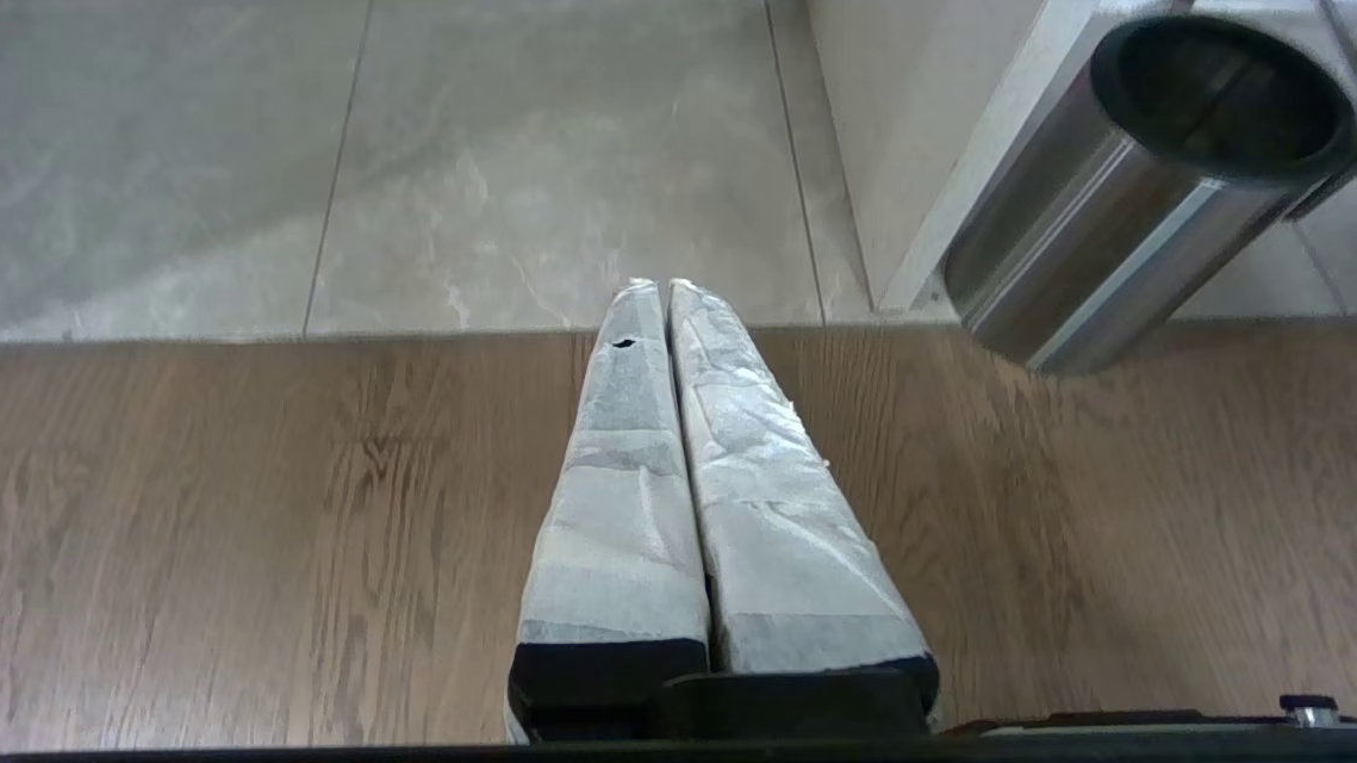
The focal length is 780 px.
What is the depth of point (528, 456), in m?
0.83
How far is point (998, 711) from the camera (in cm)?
70.1
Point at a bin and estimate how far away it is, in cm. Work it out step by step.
Location: (1195, 129)
Edges: (1060, 99), (1211, 275)
Size in pixels = sqrt((1211 - 1060)^2 + (275 - 99)^2) = 232 px
True size ≈ 21.1 cm
Depth = focal length * true size / size in pixels = 780 * 21.1 / 232 = 70.9 cm
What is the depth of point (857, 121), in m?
0.95
